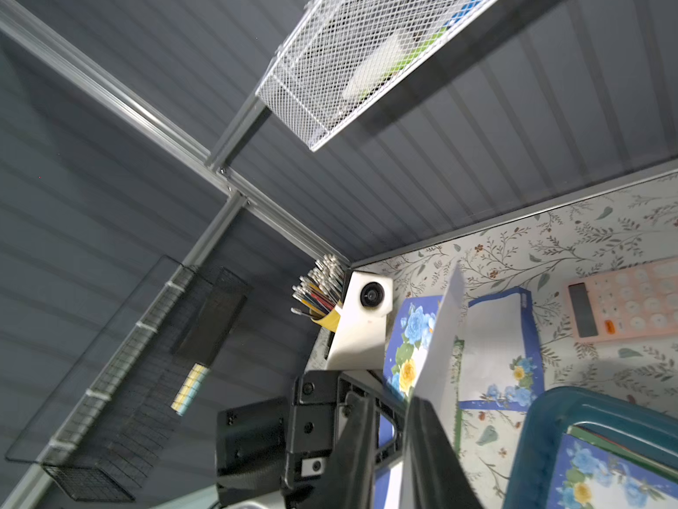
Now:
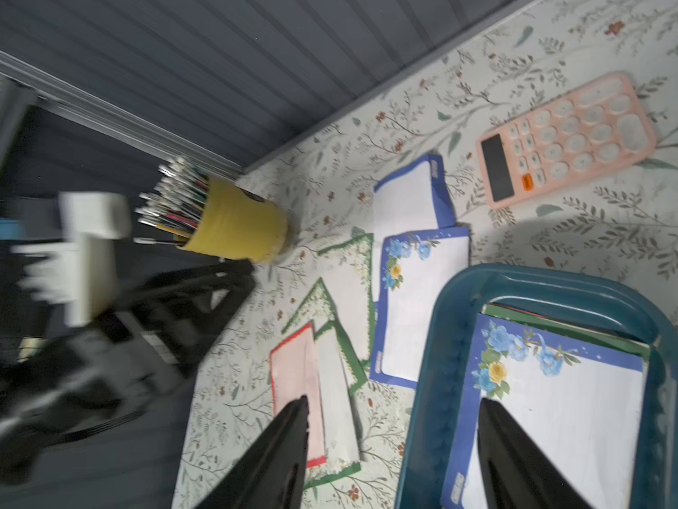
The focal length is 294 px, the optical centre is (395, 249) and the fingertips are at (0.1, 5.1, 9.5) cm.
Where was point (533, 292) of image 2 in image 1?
[617, 424]
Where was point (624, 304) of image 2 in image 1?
out of view
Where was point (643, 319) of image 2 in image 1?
out of view
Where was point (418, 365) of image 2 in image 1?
[507, 471]
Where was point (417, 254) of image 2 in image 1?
[505, 367]
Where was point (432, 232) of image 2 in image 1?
[519, 351]
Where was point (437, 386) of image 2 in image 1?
[524, 494]
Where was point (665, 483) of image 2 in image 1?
out of view
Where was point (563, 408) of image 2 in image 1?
out of view
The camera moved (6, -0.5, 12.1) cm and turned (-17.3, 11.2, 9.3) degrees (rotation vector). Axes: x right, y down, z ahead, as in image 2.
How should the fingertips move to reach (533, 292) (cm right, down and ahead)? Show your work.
Match in image 1: (617, 424)
Lens distortion: small, but non-square pixels can throw off triangulation
Depth by eye ≈ 26.7 cm
Right of the camera ≈ 12.5 cm
Down from the camera ≈ 3.7 cm
Offset = (right, down, depth) − fingertips = (12.5, 3.7, 26.7) − (0.1, 5.1, 9.5) = (12.4, -1.4, 17.2) cm
Between the fingers? no
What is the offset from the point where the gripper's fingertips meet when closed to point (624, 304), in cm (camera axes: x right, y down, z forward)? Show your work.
Match in image 1: out of view, so can't triangulate
Depth by eye ≈ 19.8 cm
Right of the camera ≈ 15.5 cm
Down from the camera ≈ 3.5 cm
Offset = (right, down, depth) − fingertips = (15.5, 3.5, 19.8) − (0.1, 5.1, 9.5) = (15.4, -1.6, 10.3) cm
Between the fingers? no
